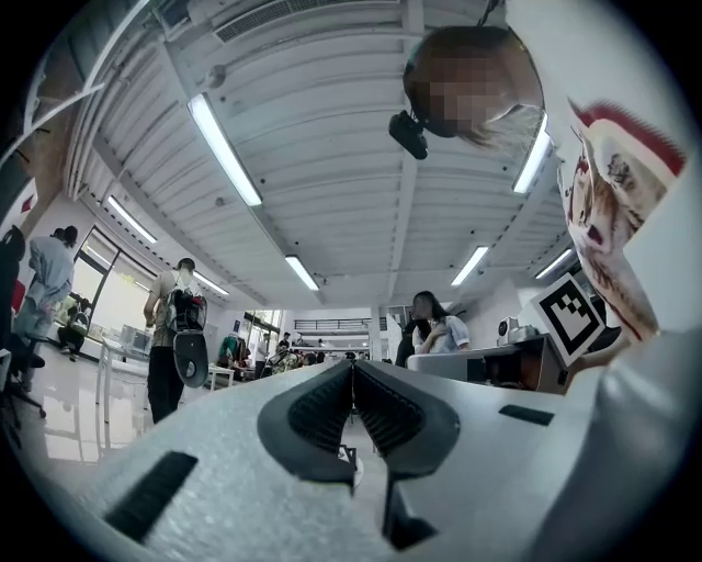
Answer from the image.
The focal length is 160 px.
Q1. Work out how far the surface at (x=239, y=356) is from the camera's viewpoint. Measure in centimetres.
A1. Approximately 522.2 centimetres.

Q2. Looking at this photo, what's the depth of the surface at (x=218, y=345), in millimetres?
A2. Approximately 4615 millimetres.

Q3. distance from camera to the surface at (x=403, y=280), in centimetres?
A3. Approximately 389.8 centimetres.

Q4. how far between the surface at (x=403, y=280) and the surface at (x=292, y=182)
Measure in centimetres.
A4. Approximately 311.9 centimetres.

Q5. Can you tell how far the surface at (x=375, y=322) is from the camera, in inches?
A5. Approximately 169.0 inches.

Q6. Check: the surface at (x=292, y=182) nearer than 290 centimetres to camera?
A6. Yes.

